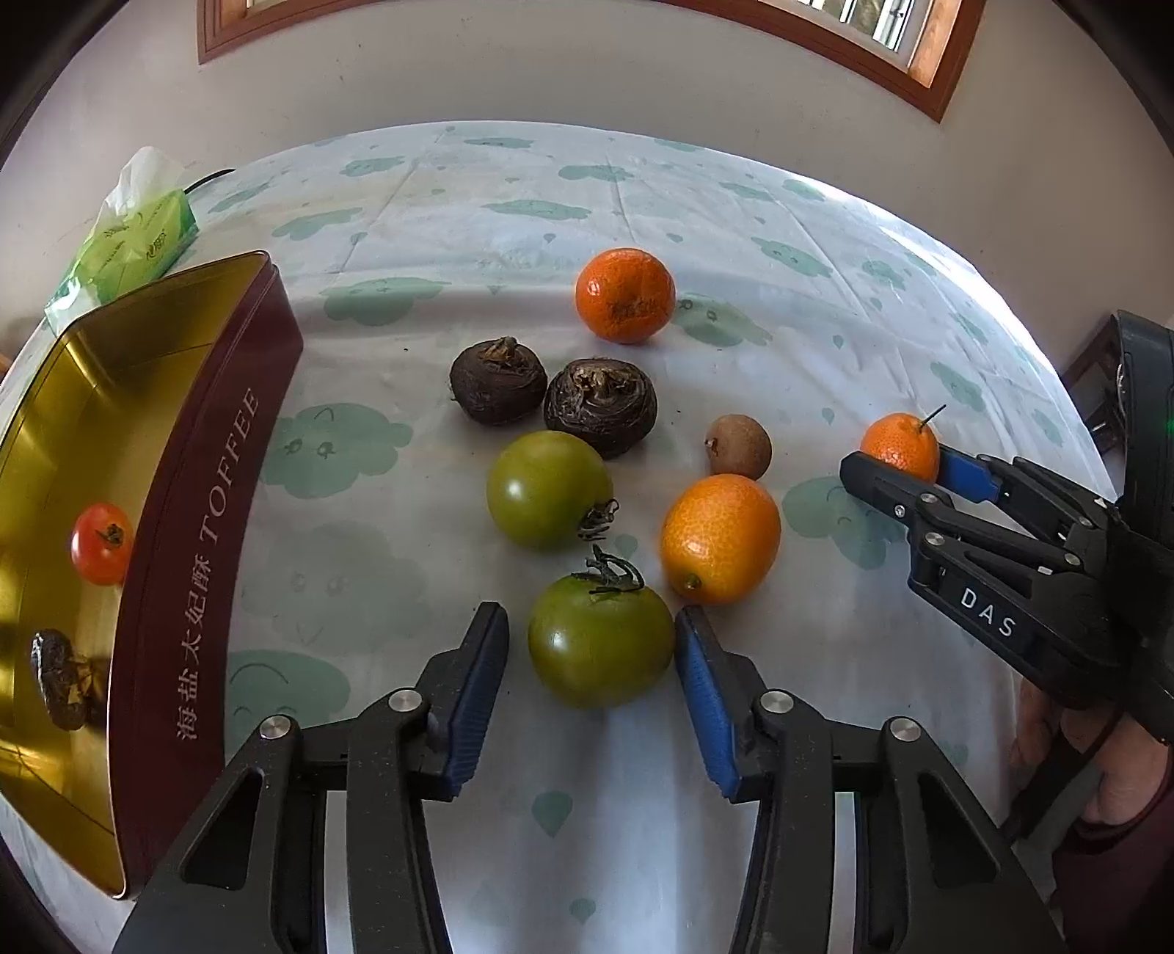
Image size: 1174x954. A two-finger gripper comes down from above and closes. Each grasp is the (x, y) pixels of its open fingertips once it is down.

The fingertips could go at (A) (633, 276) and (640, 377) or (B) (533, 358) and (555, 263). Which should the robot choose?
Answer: A

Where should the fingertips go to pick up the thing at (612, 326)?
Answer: [[556, 305], [683, 327]]

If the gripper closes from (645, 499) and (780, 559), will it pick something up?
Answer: Yes

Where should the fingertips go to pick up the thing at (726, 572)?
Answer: [[643, 492], [771, 616]]

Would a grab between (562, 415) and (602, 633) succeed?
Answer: No

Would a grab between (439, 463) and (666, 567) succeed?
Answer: No

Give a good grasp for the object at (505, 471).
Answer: [[423, 555], [658, 477]]

